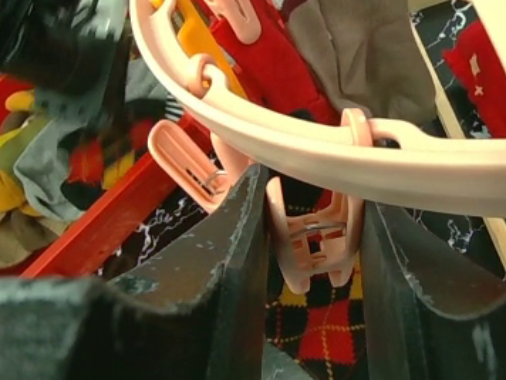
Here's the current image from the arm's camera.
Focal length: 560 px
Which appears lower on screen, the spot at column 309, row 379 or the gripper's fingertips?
the spot at column 309, row 379
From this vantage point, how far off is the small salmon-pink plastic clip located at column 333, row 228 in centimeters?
13.4 cm
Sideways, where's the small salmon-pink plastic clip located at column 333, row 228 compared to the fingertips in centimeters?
0.4 cm to the right
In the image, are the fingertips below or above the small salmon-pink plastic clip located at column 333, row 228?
above
